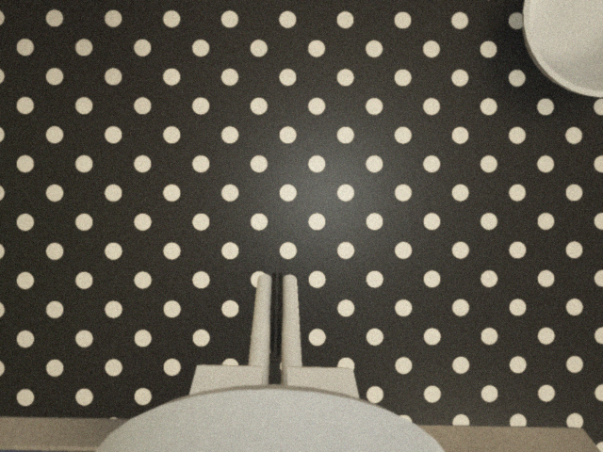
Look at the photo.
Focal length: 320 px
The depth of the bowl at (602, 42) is 0.187 metres.
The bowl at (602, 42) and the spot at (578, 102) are 0.033 metres apart.
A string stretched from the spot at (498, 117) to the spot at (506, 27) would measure 0.051 metres.
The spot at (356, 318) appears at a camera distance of 0.180 metres.
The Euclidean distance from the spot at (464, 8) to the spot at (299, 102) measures 0.108 metres.
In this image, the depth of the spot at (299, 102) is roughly 0.178 metres.
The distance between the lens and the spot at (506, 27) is 0.187 metres.
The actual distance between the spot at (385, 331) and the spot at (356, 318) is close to 0.018 metres.
